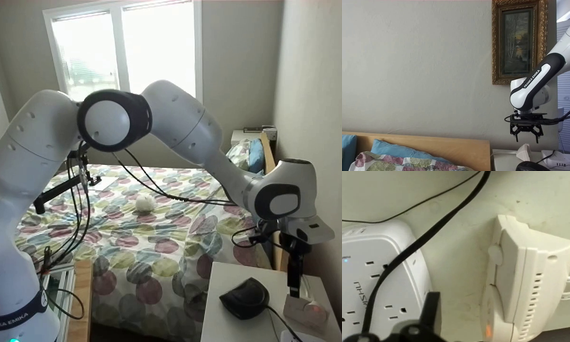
Determine whether the small round knob seen at (495, 254) is positioned at a distance of less than 11 cm from the camera.
Nope

Tell me how far into the scene the white multi-outlet block seen at (371, 275) sits, measured from the camera. Measure in cm. Leave out the unit.
24.3

Tell me the distance from the viewpoint to the spot at (361, 203). Measure in cm. Leave out the unit.
25.8

Of the spot at (455, 250) and the spot at (552, 253), which is a longer way from the camera?
spot at (455, 250)

Along the viewing direction, how far away is the spot at (501, 186), in cm? Leave out the unit.
23.6

